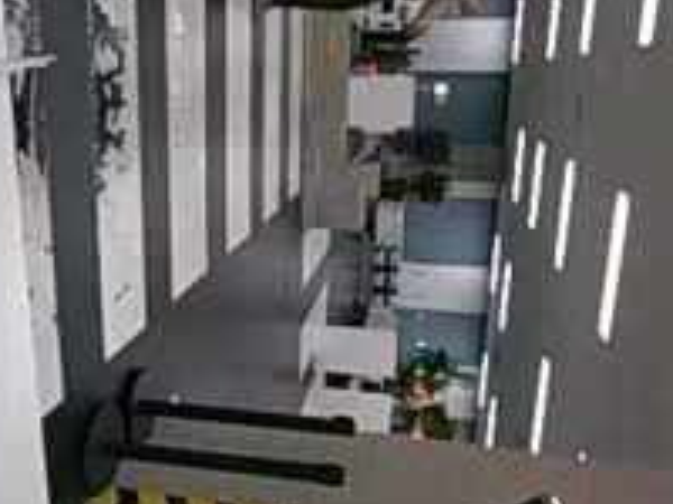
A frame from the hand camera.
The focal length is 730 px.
Depth ordering question: the surface at (x=402, y=495) in front of the surface at (x=348, y=404) relative to the camera? (Y/N)
Answer:
Y
How far away from the viewer does the surface at (x=55, y=341) sit? No need to be exact. Don't use digits.
Answer:
two hundred eighteen centimetres
I'd like the distance from the camera to the surface at (x=671, y=485). No need to be exact. Don't use digits.
Answer:
two hundred ninety-five centimetres
Tell me the distance from the viewpoint to the surface at (x=392, y=290). No need to be exact. Don't use digits.
Answer:
one thousand two hundred thirty-one centimetres
dist the surface at (x=671, y=485) to the surface at (x=402, y=495)? No need to be exact. Don't use digits.
Answer:
one hundred four centimetres
Estimate the true distance between the surface at (x=55, y=341) and the surface at (x=435, y=283). No need to be exact. Don't use digits.
Answer:
one thousand thirty-two centimetres
